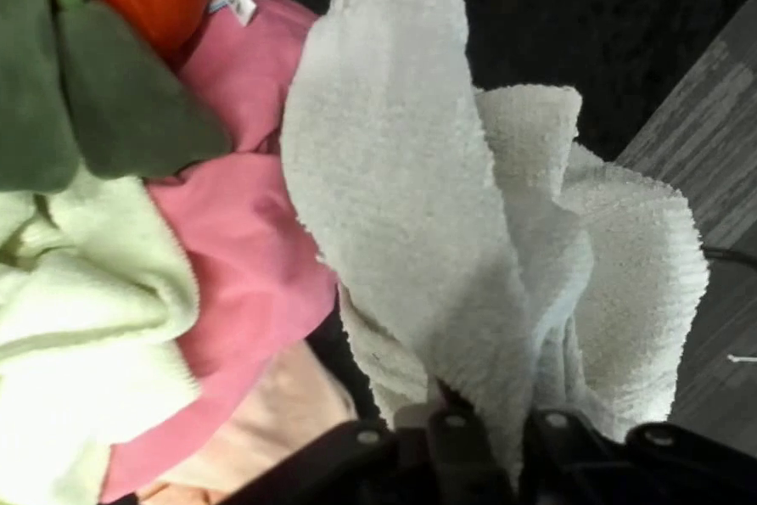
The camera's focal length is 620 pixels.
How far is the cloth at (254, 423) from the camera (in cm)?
38.0
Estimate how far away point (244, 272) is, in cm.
28.0
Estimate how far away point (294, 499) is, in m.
0.101
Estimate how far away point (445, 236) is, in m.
0.148
